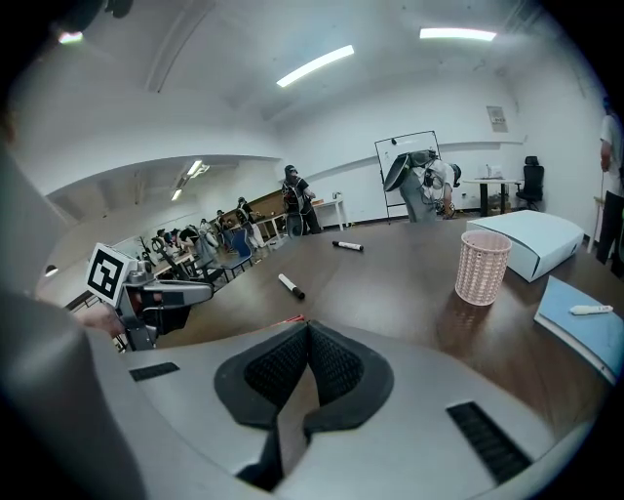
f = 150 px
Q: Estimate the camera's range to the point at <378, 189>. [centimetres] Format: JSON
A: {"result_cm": 292}
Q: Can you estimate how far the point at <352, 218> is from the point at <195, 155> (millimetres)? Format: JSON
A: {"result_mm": 3398}
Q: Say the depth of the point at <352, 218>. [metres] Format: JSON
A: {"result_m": 3.48}
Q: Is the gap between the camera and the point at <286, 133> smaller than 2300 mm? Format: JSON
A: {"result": false}
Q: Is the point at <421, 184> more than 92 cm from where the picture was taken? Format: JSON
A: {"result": true}
